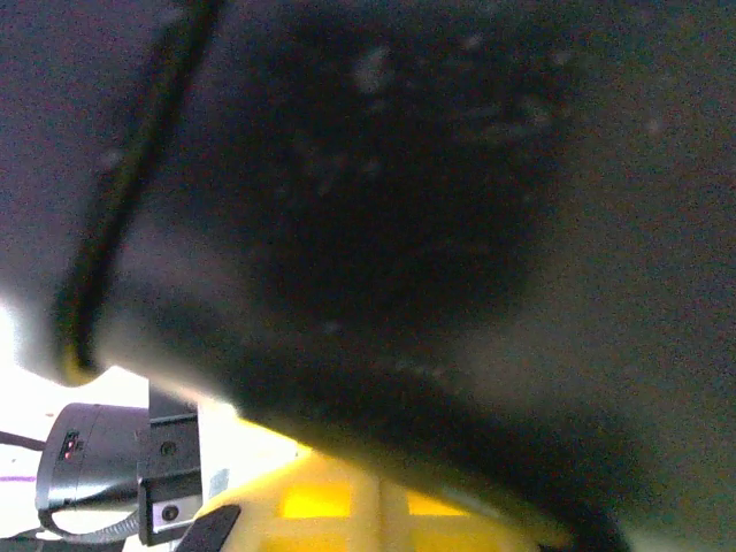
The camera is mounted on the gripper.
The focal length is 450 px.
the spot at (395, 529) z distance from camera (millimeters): 58
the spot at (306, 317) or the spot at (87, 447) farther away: spot at (87, 447)
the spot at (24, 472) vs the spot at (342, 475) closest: spot at (342, 475)
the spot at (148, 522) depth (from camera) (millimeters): 167
